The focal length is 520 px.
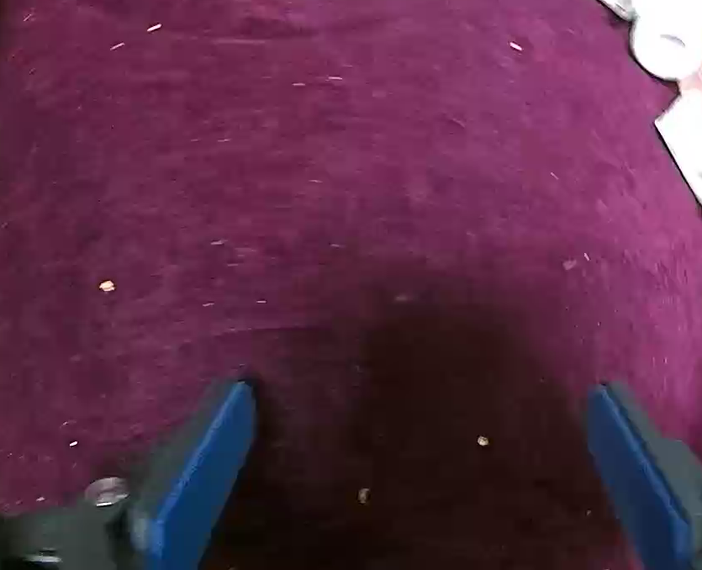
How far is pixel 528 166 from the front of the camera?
0.546 feet

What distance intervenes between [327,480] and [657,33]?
0.731ft

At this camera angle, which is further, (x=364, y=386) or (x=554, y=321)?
(x=554, y=321)

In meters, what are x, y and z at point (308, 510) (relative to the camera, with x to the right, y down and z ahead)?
(-0.012, 0.058, 0.124)

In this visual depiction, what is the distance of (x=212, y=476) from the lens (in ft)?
0.30

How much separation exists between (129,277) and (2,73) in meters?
0.08

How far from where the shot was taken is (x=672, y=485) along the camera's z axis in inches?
2.73

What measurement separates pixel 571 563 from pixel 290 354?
0.11 metres

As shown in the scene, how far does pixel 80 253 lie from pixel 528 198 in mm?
139

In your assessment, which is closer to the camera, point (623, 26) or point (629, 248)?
point (629, 248)

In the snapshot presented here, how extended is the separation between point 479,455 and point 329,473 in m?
0.04

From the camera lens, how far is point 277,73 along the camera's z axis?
148 mm

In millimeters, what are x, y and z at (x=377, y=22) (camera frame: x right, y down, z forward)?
(7, -91, 162)

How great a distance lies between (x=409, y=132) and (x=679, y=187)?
13.0 cm

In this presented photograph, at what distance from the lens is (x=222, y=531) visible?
117 mm

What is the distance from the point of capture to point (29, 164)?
121 millimetres

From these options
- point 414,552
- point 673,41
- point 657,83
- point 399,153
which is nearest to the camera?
point 414,552

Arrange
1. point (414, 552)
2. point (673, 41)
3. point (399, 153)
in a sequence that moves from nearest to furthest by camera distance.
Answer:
point (414, 552)
point (399, 153)
point (673, 41)

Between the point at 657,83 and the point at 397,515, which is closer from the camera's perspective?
the point at 397,515

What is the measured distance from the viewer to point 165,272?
5.00 inches

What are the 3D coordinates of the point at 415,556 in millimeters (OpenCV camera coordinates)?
(16, 75, 128)

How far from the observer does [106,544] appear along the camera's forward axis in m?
0.06

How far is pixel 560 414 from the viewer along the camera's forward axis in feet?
0.49
